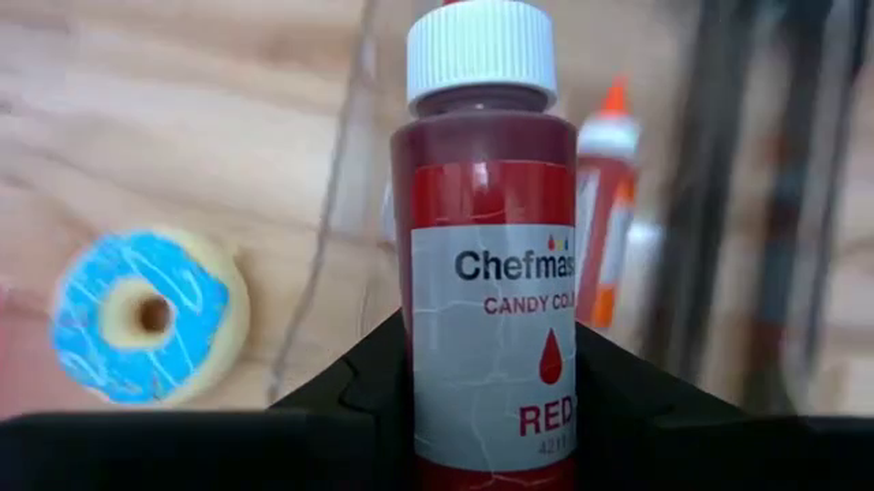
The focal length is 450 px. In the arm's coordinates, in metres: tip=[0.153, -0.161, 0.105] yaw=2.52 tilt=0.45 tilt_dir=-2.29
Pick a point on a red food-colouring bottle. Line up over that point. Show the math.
Red food-colouring bottle: pixel (481, 273)
Where the gripper would land: (481, 325)
Offset right in the picture ≈ -0.005 m
Offset up in the picture ≈ 0.011 m
Picture right, in the arm's axes = (cos(yaw), sin(yaw)) = (cos(2.52), sin(2.52)) = (-0.813, 0.582)
Picture up, in the arm's axes = (-sin(yaw), cos(yaw)) = (-0.582, -0.813)
Move = offset right × picture right + offset up × picture up = -0.005 × (-0.813, 0.582) + 0.011 × (-0.582, -0.813) = (-0.002, -0.012) m
New position = tip + move = (0.153, -0.161) + (-0.002, -0.012) = (0.151, -0.173) m
Length of the move = √((-0.002)² + (-0.012)²) = 0.012 m
Lined up before the move (within 0.02 m)? 0.012 < 0.02, so yes
